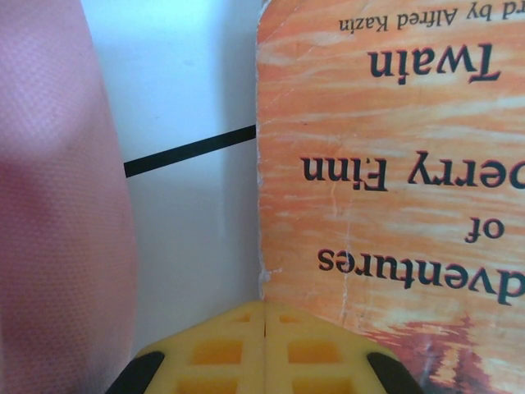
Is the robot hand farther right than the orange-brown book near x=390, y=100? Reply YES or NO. NO
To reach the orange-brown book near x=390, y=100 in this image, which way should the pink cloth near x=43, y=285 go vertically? up
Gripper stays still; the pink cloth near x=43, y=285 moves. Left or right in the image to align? right
